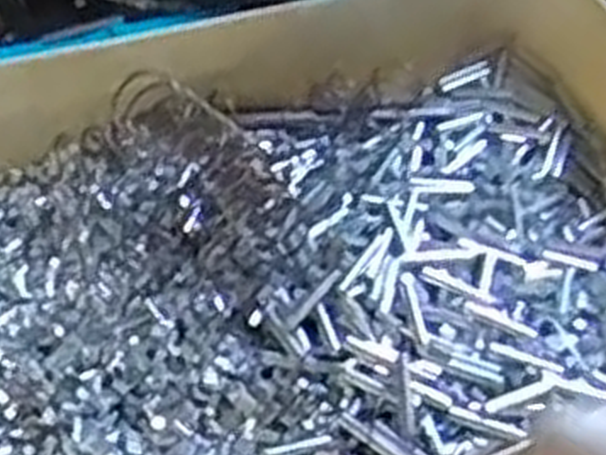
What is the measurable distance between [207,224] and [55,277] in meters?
0.06

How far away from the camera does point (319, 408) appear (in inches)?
15.53

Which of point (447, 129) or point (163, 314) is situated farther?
point (447, 129)

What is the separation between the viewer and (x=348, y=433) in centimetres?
38.7

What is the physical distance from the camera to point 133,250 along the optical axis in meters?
0.45

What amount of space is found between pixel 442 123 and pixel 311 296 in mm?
142

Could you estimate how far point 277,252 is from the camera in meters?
0.43

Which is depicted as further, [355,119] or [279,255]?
[355,119]

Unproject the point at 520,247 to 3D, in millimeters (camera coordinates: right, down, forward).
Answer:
(85, 8, 467)

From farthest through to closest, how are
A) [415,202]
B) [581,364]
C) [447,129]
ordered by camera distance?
[447,129] → [415,202] → [581,364]

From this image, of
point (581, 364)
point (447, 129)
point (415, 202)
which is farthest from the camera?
point (447, 129)

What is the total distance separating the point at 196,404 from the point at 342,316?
2.33 inches

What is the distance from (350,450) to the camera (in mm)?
383

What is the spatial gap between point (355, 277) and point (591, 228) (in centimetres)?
12.6

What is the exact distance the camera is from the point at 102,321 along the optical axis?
42.7 cm

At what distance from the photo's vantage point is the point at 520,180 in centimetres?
50.2

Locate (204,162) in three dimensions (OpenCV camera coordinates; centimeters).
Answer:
(-3.9, -2.6, 46.9)

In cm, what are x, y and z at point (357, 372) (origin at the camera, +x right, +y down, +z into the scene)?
(1.8, 5.0, 39.9)

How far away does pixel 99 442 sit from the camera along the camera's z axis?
38.8cm

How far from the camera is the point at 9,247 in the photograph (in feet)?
1.48

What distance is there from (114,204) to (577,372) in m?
0.19

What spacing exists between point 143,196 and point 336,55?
114mm
